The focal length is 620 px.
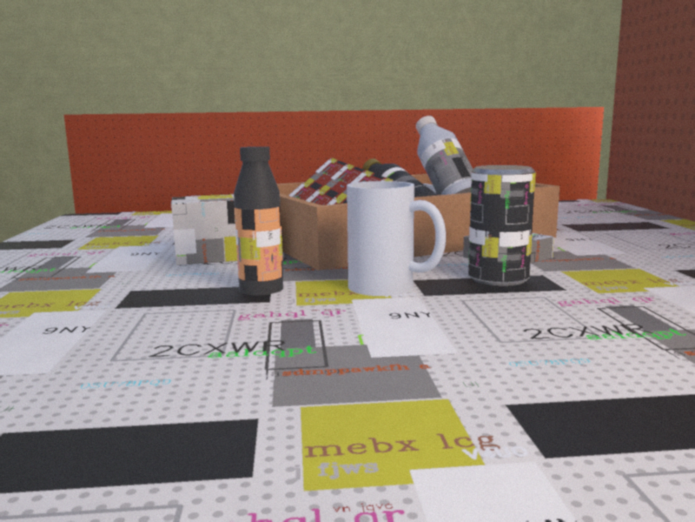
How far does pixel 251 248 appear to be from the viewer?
62.5cm

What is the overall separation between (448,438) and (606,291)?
0.356 m

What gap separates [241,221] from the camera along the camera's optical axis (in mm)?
623

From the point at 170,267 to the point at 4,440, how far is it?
0.413 metres

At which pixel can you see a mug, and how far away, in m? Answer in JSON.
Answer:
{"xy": [387, 237], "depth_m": 0.614}

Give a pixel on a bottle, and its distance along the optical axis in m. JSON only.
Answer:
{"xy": [443, 158], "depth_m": 0.876}

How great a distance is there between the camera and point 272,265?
634 mm

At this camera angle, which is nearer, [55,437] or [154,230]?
[55,437]

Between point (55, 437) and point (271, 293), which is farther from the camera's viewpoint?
point (271, 293)

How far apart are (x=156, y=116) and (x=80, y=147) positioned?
16.7 cm

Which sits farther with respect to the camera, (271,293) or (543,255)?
(543,255)

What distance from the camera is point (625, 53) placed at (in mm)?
1203

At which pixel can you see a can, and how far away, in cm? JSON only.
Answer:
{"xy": [501, 224], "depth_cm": 63.9}

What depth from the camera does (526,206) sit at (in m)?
0.639

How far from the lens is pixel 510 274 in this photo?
25.62 inches

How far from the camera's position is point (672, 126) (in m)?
1.061

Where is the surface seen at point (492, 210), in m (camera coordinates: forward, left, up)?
(0.639, -0.149, 0.052)

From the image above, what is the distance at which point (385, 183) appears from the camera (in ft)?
2.183

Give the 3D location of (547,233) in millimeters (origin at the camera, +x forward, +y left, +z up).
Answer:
(891, -288, 39)

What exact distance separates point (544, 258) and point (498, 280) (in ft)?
0.467
